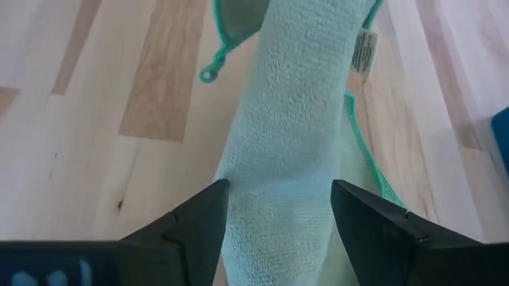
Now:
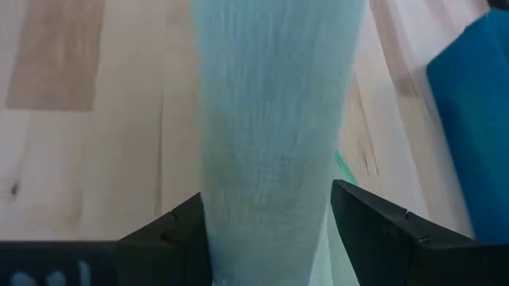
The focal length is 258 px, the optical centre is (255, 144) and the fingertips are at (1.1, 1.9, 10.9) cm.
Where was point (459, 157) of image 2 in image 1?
out of view
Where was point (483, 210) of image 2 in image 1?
out of view
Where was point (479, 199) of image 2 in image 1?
out of view
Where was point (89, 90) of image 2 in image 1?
[182, 122]
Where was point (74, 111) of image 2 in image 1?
[170, 141]
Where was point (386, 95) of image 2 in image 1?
[447, 139]
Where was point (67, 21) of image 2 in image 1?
[169, 64]
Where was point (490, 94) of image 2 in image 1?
out of view
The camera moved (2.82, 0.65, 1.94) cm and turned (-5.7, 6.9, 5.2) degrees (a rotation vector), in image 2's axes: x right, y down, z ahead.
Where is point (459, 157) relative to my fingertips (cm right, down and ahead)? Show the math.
Match in image 1: out of view, so can't triangulate
Estimated depth ~ 24.3 cm
Right of the camera ~ 19.4 cm
Down from the camera ~ 1.2 cm
From the fingertips = (right, down, depth) - fingertips = (19.4, 1.2, 24.3) - (1.1, 1.9, 10.9) = (18.3, -0.7, 13.4) cm
Between the fingers? no
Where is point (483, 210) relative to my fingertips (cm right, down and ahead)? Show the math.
Match in image 1: out of view, so can't triangulate
Estimated depth ~ 22.2 cm
Right of the camera ~ 19.8 cm
Down from the camera ~ 5.8 cm
From the fingertips = (right, down, depth) - fingertips = (19.8, 5.8, 22.2) - (1.1, 1.9, 10.9) = (18.7, 3.9, 11.3) cm
Between the fingers? no
